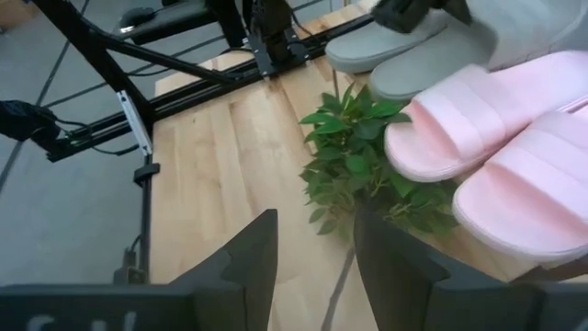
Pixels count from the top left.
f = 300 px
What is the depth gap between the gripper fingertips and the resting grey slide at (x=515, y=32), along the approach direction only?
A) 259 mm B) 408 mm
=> A
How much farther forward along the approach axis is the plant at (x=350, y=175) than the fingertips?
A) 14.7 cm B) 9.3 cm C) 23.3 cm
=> C
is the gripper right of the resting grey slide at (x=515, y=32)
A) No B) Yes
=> A
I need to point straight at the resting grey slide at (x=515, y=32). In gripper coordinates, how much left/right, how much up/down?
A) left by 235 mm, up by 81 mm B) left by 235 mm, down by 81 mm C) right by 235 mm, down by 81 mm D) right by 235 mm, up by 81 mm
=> D
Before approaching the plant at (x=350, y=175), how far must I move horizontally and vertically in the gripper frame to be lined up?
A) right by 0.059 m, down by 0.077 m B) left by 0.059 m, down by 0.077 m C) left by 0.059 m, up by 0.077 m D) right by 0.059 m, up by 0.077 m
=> A
